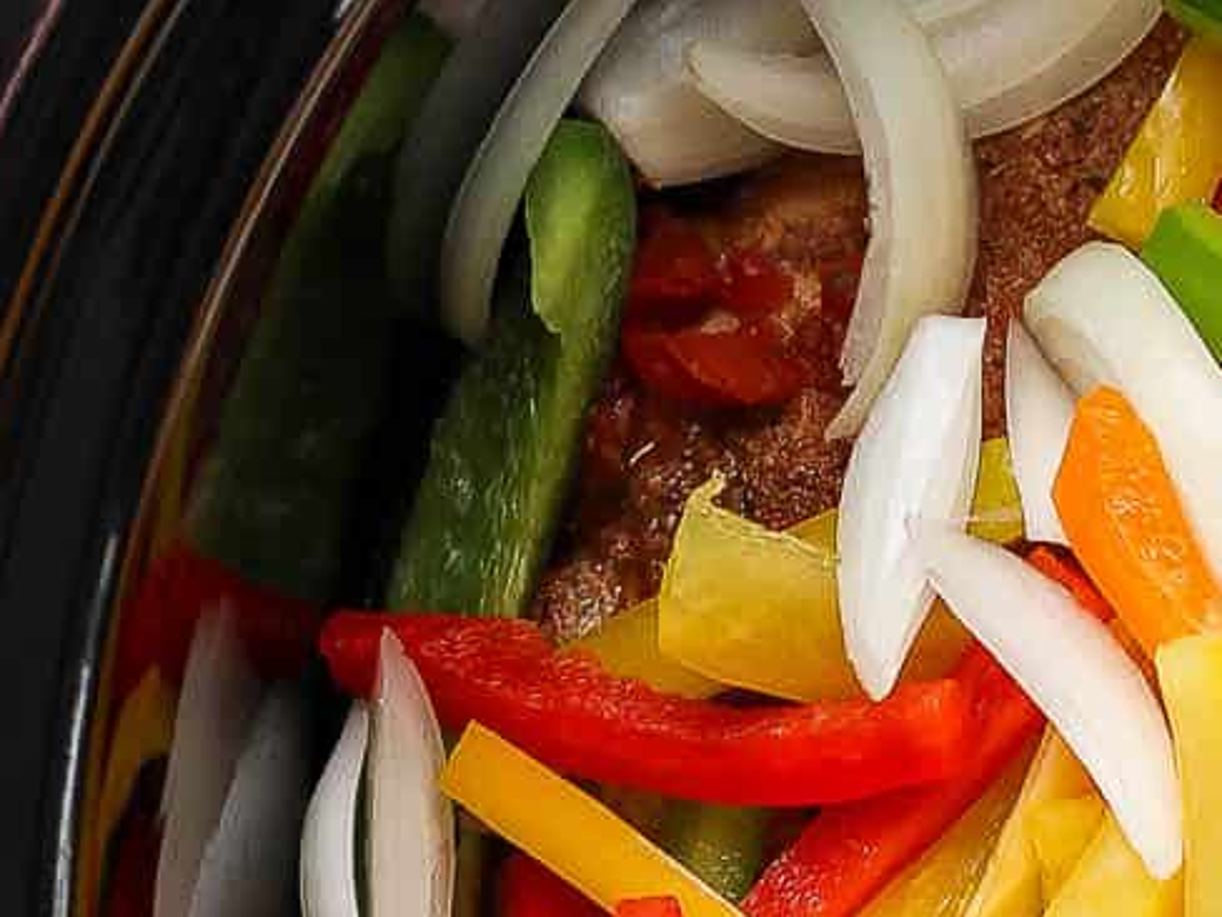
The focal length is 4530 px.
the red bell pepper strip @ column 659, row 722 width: 1.0 centimeters
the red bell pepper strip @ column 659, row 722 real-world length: 6.6 centimeters
